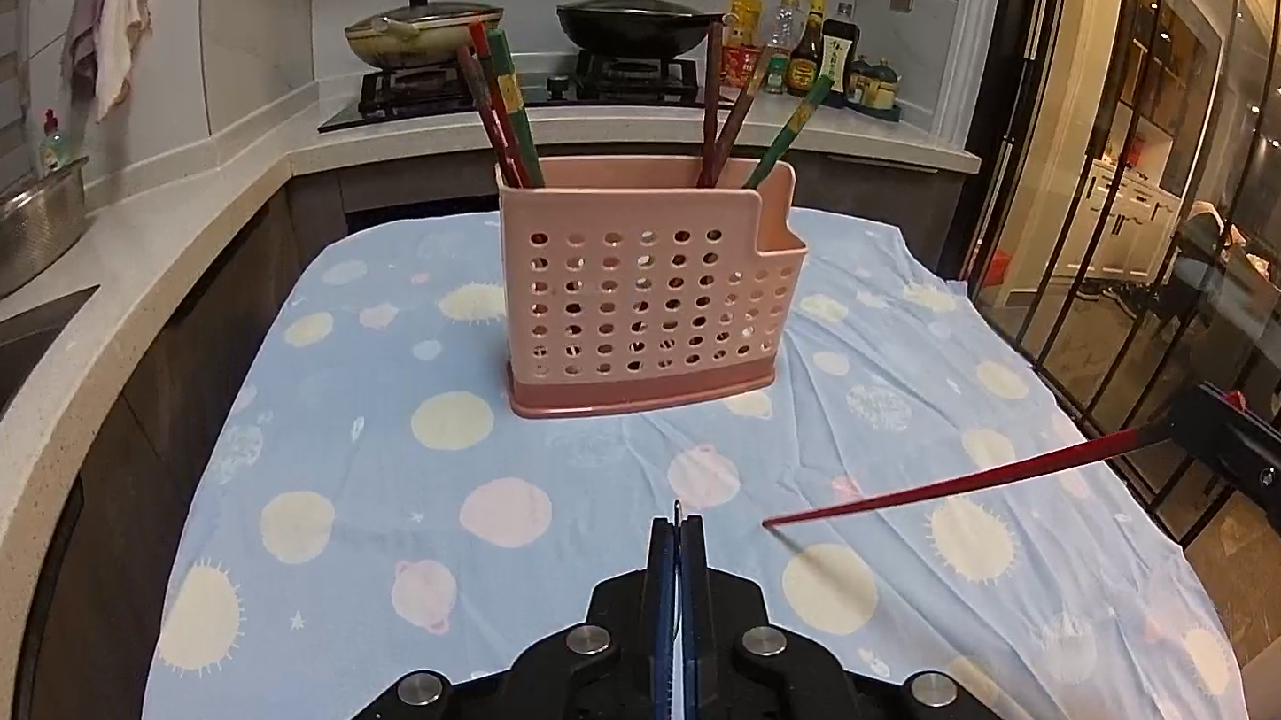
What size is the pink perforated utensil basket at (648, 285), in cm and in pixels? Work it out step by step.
Actual size ≈ 15.8 cm
Opposite edges: (649, 156), (662, 406)
Apparent size = √((662 − 649)² + (406 − 156)²) = 250 px
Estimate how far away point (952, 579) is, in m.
0.266
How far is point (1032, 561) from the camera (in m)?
0.277
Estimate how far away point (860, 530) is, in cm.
29.0
